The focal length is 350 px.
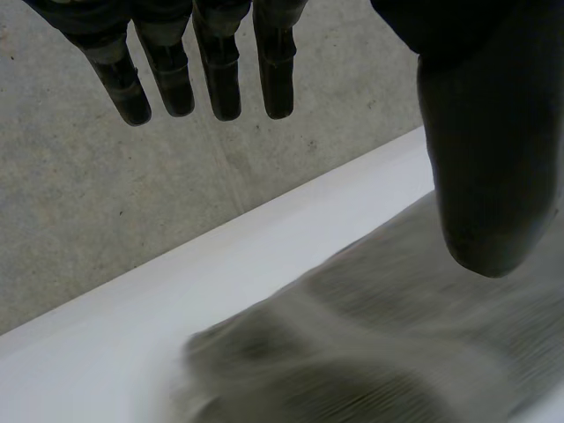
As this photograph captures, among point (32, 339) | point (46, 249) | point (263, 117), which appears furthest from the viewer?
point (263, 117)

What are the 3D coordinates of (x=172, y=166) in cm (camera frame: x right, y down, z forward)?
(-20.5, -9.0, 64.0)

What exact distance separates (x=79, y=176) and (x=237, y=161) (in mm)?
281

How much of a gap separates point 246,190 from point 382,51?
50.7 cm

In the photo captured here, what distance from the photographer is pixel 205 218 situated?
678 mm

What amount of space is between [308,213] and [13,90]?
0.488 meters

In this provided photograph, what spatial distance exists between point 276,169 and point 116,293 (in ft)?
1.283

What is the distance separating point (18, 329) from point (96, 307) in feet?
0.488

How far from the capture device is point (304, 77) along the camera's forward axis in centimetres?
76.3

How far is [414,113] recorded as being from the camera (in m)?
0.936

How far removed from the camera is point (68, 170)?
1.836ft

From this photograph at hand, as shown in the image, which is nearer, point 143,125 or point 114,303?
point 114,303

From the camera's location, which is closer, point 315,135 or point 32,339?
point 32,339

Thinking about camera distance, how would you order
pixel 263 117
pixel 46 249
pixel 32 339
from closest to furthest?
pixel 32 339 → pixel 46 249 → pixel 263 117

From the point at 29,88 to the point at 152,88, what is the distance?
182 mm

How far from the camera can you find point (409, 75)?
0.916 meters

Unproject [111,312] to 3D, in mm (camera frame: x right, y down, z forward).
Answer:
(-232, 133, 466)

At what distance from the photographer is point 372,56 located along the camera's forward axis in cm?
85.1

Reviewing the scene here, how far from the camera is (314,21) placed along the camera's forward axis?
2.505 ft

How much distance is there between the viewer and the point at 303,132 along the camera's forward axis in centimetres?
77.2

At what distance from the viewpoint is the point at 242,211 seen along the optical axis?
0.714 metres

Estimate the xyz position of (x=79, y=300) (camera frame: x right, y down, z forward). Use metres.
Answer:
(-0.330, 0.141, 0.558)

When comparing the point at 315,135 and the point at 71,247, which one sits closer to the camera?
the point at 71,247
